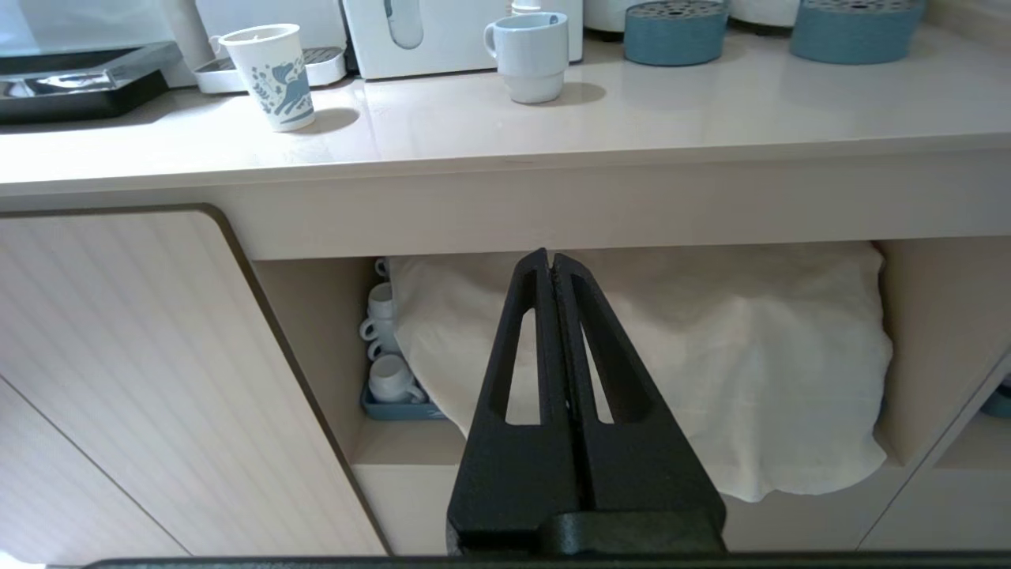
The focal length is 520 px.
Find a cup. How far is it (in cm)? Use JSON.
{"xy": [524, 38], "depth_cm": 49.3}
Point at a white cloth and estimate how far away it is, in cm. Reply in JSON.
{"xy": [749, 318], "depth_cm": 68.2}
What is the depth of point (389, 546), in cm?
93.1
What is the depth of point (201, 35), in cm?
67.5
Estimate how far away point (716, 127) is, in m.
0.457
